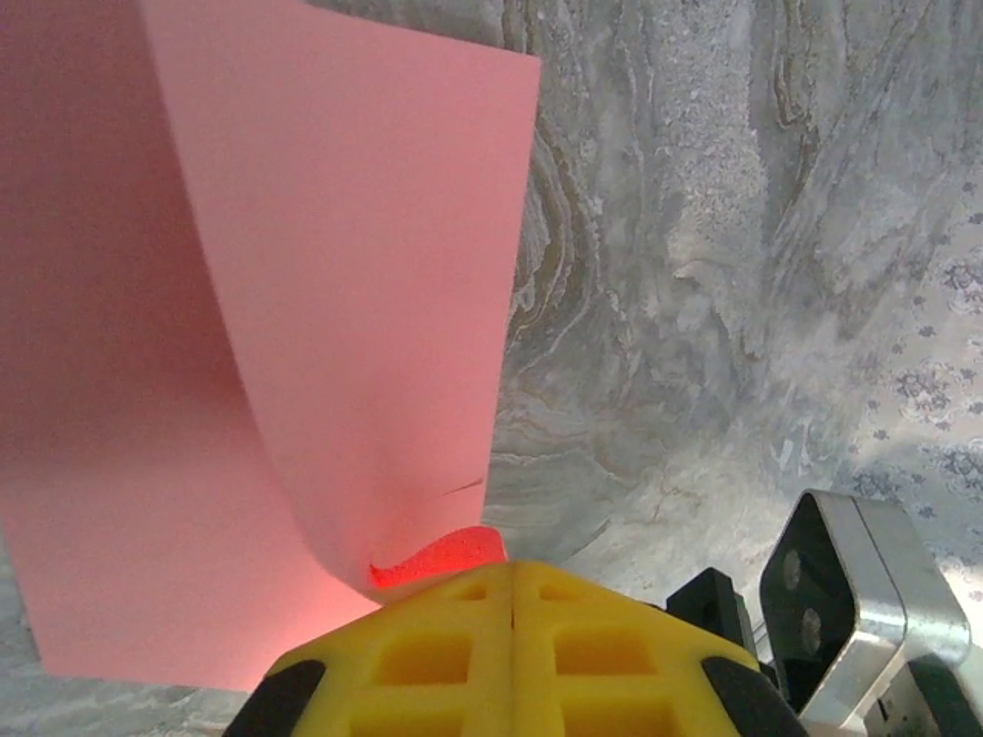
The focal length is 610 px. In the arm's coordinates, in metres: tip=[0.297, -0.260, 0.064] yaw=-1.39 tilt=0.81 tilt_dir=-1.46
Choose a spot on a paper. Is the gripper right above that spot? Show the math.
Paper: at (200, 490)
Where the gripper would land: (330, 460)
Error right in the picture ~ -0.025 m
Error up in the picture ~ 0.007 m, after correcting for the viewing angle (in raw pixels, the point is below the landing spot)
Picture right, in the arm's axes = (cos(yaw), sin(yaw)) = (cos(-1.39), sin(-1.39)) = (0.180, -0.984)
Picture up, in the arm's axes = (-sin(yaw), cos(yaw)) = (0.984, 0.180)
Move = error right * picture right + error up * picture up = -0.025 * (0.180, -0.984) + 0.007 * (0.984, 0.180) = (0.002, 0.026) m
Target = tip + move = (0.297, -0.260) + (0.002, 0.026) = (0.299, -0.234) m
Length of the move = sqrt(0.002**2 + 0.026**2) = 0.026 m
Lined up (within 0.02 m)? 0.026 >= 0.02, so no
